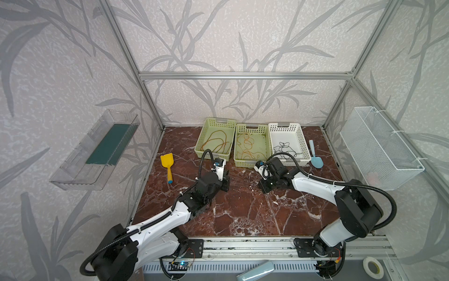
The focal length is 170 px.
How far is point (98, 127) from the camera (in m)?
0.711
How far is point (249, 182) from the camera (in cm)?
96.6
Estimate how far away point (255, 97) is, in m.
1.111
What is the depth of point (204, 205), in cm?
61.1
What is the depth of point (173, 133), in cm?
120.3
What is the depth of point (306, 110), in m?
1.197
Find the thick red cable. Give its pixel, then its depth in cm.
(202, 148), 109.6 cm
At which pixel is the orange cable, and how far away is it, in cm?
(245, 142), 114.1 cm
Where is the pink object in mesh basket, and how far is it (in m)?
(373, 178), 0.743 m
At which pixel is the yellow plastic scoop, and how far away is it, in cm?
(167, 160), 104.2 cm
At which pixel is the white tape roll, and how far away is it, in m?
(367, 260), 0.719 m
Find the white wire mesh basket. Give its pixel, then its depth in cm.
(380, 165), 78.7 cm
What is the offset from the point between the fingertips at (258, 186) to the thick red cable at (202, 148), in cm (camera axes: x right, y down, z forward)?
-33.6, -19.0, 19.4
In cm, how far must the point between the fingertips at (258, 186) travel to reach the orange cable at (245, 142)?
33.5
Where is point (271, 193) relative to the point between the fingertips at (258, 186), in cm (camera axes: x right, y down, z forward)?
7.1, 4.3, 2.0
